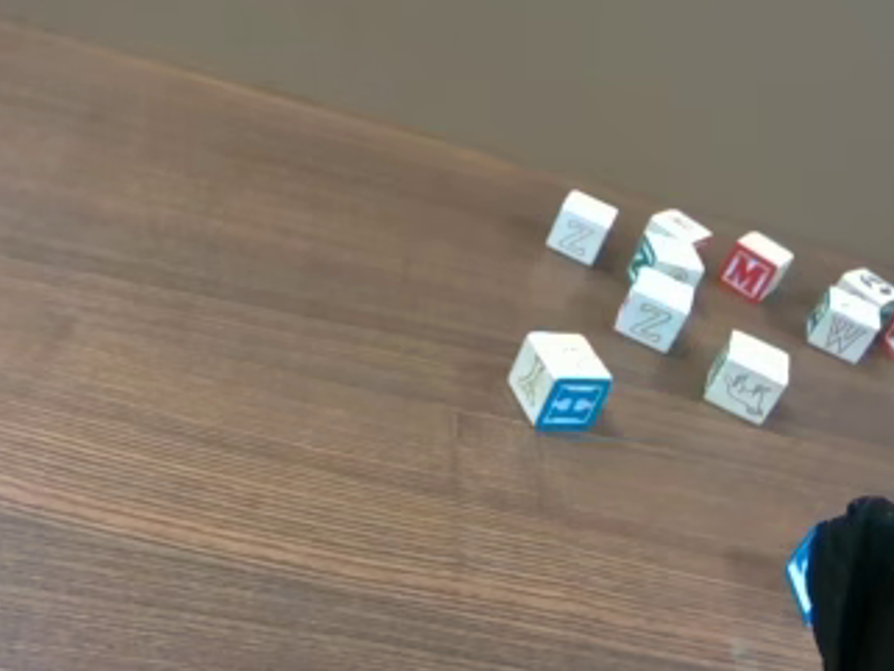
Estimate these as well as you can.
Operator: Check the distance from my fingertips to the whitish wooden cube at column 558, row 380. (in m)
Robot: Roughly 0.297m
Operator: If we only count the gripper's forward direction, how far is the outline-printed cube at column 658, row 304 from the fingertips (m)?
Robot: Roughly 0.333m
Operator: How far should you strafe to line up with the outline-printed cube at column 658, row 304 (m)?
Robot: Right: 0.131m
